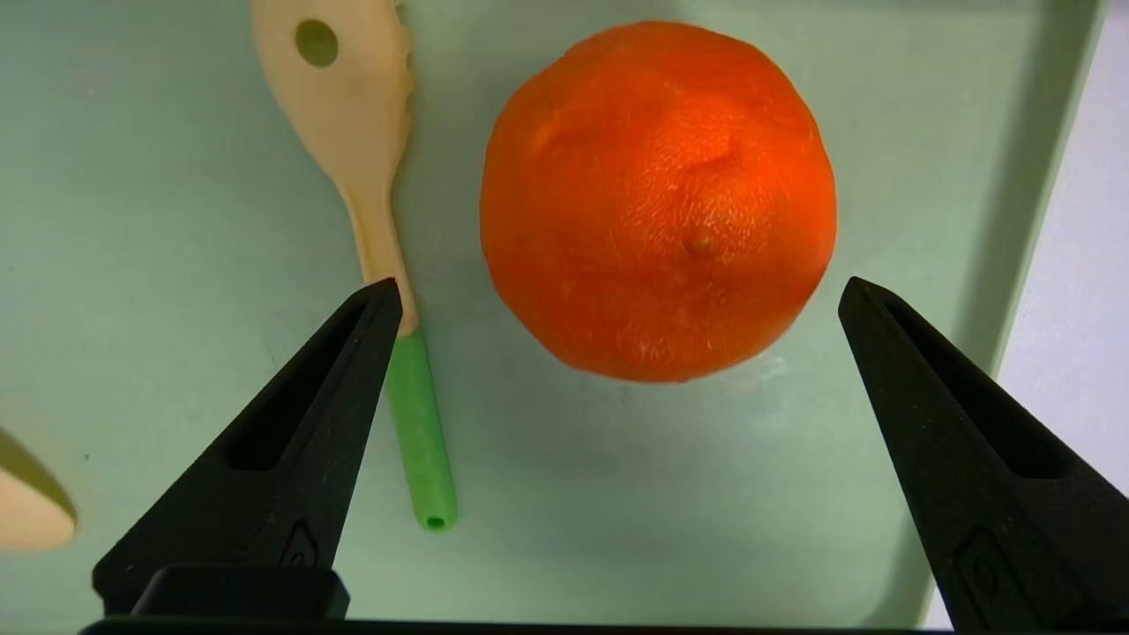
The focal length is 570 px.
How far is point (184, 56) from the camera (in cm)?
15.1
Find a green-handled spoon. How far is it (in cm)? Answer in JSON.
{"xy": [331, 42], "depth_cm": 13.3}
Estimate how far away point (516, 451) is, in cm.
19.1
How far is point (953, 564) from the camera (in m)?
0.08
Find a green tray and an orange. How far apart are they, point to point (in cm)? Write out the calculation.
Green tray: at (691, 504), depth ~ 19.8 cm
Orange: at (656, 205), depth ~ 9.0 cm
Difference across the image ~ 8.6 cm
Depth difference = 19.8 - 9.0 = 10.8 cm
Total distance = sqrt(difference across the image**2 + depth difference**2) = sqrt(8.6**2 + 10.8**2) = 13.8 cm
